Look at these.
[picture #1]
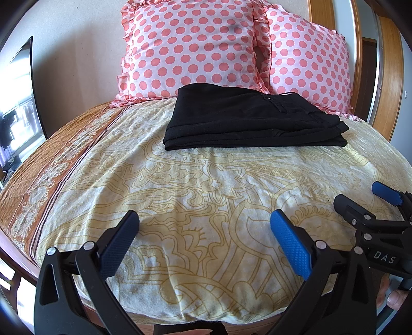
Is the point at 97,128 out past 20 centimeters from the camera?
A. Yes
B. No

A. Yes

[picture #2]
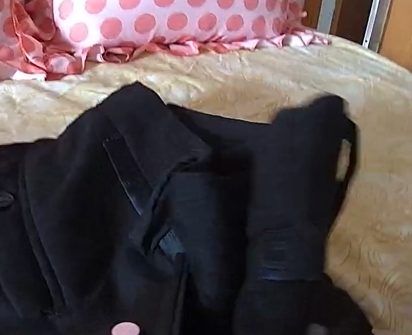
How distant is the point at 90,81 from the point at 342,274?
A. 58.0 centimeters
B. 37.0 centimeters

B. 37.0 centimeters

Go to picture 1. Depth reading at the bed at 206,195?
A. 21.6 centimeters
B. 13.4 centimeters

B. 13.4 centimeters

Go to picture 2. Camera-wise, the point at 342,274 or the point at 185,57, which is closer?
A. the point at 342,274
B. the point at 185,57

A. the point at 342,274

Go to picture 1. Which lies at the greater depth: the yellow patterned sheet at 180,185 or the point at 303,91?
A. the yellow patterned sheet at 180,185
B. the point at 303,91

B. the point at 303,91

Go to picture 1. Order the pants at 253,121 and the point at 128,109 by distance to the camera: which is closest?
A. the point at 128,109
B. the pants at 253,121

B. the pants at 253,121

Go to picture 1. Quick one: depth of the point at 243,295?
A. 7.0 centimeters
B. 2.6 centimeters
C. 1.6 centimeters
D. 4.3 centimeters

A. 7.0 centimeters

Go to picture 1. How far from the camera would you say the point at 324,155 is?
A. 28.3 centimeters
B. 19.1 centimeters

B. 19.1 centimeters

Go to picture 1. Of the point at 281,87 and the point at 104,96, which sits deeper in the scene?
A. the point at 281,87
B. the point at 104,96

B. the point at 104,96

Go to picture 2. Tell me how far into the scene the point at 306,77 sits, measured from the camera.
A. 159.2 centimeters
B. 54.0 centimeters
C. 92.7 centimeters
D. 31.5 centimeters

B. 54.0 centimeters

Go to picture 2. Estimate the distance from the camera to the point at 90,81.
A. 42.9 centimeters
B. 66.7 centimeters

A. 42.9 centimeters

